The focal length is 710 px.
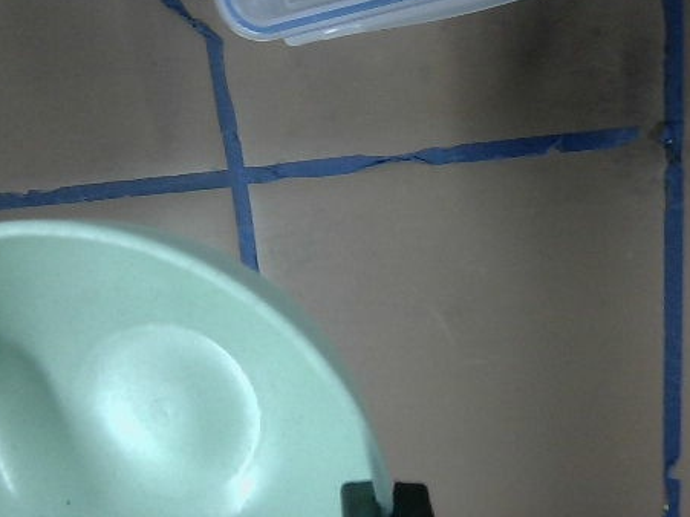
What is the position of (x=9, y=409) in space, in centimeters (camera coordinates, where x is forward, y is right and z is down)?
(19.8, -9.4, 4.2)

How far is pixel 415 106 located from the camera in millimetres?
383

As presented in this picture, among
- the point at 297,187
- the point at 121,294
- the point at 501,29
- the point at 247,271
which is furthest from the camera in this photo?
the point at 297,187

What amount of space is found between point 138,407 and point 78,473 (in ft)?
0.083

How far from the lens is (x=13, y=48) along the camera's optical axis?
0.404 m

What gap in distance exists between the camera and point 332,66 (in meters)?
0.383

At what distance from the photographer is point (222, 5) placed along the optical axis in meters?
0.309

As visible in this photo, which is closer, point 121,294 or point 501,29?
point 121,294

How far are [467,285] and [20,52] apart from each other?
0.288 m

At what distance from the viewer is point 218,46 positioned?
38.9cm

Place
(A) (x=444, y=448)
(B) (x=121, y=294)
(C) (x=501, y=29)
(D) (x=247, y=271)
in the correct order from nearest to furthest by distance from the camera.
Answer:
(D) (x=247, y=271)
(B) (x=121, y=294)
(C) (x=501, y=29)
(A) (x=444, y=448)

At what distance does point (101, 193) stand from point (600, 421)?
1.062 feet

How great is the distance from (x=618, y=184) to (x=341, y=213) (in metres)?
0.150

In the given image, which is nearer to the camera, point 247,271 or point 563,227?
point 247,271

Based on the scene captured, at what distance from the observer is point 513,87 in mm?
374

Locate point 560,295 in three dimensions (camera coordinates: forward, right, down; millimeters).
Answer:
(398, 121, 21)

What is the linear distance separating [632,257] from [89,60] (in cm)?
32.2

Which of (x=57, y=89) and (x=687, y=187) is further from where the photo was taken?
(x=57, y=89)

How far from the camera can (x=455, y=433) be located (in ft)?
1.405

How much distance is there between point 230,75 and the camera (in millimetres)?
392

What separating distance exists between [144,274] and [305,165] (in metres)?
0.222

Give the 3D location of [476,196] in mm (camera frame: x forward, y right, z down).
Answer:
(390, 72, -34)

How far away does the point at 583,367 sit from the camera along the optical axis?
408 millimetres
